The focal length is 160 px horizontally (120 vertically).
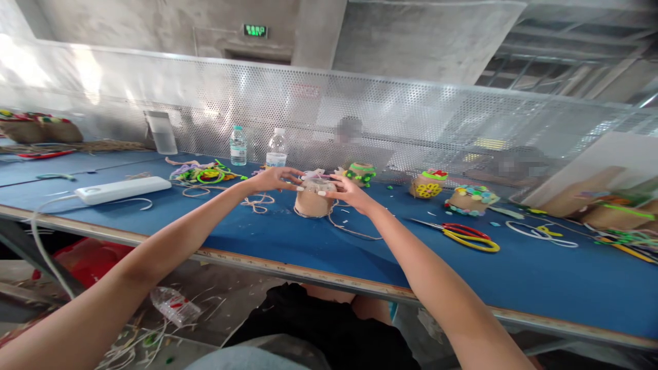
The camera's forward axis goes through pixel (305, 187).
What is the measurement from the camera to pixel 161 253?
229 mm

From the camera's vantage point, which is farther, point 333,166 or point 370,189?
point 333,166

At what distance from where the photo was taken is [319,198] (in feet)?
1.17

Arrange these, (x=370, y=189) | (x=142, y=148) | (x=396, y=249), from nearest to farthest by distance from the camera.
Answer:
(x=396, y=249), (x=370, y=189), (x=142, y=148)

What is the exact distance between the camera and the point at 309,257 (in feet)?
0.91

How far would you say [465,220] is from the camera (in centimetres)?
51.7

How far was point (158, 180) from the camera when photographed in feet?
1.47

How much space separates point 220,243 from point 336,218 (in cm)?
26.7

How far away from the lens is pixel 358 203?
0.32 m

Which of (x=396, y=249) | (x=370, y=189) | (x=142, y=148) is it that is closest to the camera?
(x=396, y=249)

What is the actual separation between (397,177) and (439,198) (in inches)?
10.08

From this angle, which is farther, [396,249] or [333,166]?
[333,166]

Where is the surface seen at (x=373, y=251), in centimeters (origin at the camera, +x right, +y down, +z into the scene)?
(13.0, 16.3, 31.3)

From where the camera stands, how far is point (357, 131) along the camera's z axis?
1.25 metres

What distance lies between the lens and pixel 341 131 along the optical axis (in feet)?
4.06

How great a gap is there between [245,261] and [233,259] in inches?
0.84

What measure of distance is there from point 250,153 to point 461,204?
88.1cm

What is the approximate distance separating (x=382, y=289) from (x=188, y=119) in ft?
3.44

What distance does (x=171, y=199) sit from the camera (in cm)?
40.5

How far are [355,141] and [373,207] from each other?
42.97 inches

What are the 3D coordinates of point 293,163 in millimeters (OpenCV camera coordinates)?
(-69, -183, 916)

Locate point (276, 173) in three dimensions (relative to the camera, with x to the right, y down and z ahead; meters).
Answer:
(-0.063, -0.041, 0.350)
